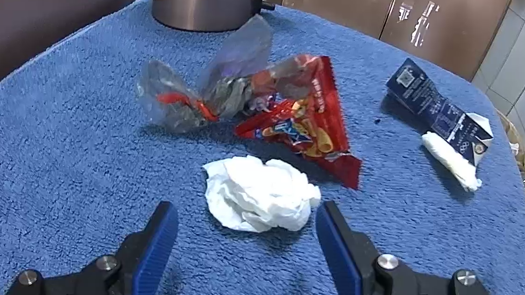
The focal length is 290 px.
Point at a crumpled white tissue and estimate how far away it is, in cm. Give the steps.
Location: (261, 193)
Endpoints: (205, 196), (320, 191)
Apparent span = √((320 − 205)² + (196 − 191)²) = 115 px
Actual span ≈ 6.8 cm
Depth = focal length × actual span / apparent span = 290 × 6.8 / 115 = 17.1 cm
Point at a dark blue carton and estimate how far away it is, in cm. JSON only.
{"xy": [434, 109], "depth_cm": 23.8}
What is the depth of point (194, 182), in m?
0.185
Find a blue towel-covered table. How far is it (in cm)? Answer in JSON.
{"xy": [19, 172], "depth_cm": 16.2}
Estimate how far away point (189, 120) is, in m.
0.203
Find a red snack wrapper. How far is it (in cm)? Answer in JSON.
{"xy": [307, 125], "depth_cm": 17.9}
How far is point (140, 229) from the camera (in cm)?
15.5
